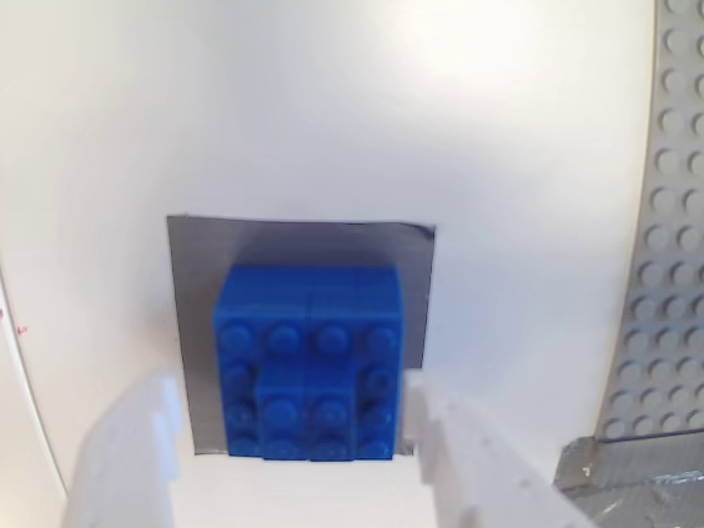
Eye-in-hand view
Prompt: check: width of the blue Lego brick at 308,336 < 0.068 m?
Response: yes

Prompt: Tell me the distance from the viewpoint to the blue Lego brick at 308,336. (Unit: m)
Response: Close to 0.12 m.

